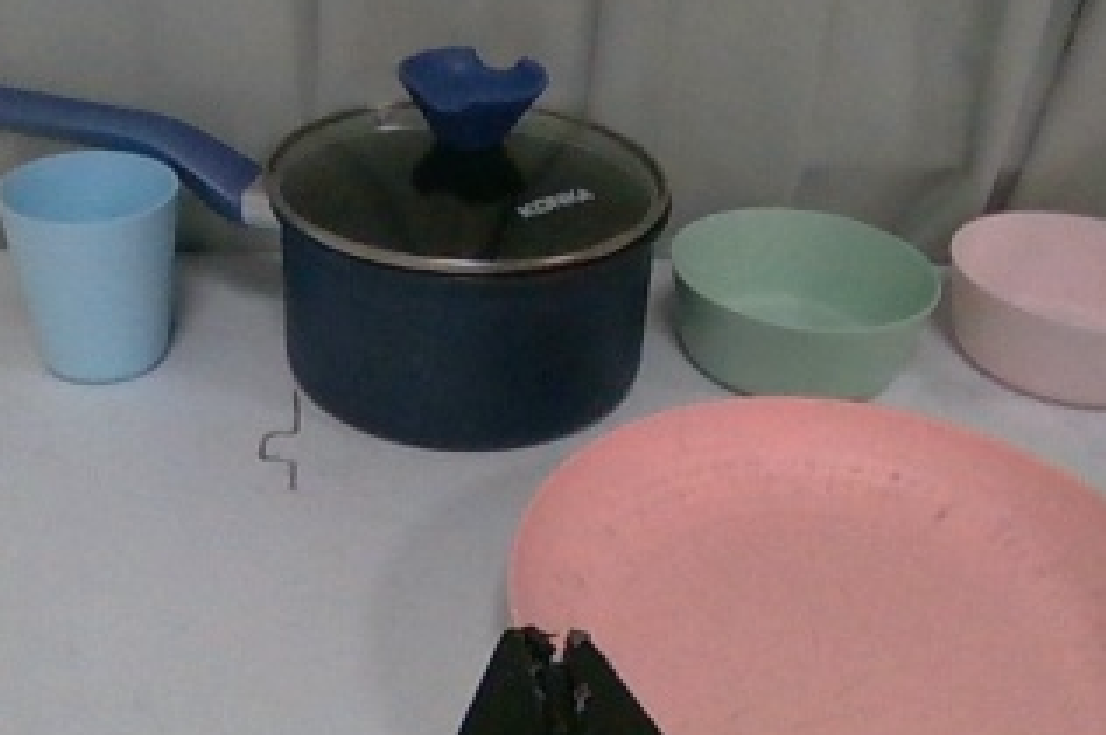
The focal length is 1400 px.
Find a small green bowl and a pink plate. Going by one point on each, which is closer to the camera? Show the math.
Small green bowl: at (824, 281), depth ≈ 66.6 cm
Pink plate: at (957, 691), depth ≈ 44.5 cm
Compare the depths: 44.5 < 66.6
Closer: pink plate
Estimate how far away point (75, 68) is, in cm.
64.3
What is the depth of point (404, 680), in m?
0.458
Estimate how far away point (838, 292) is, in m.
0.662
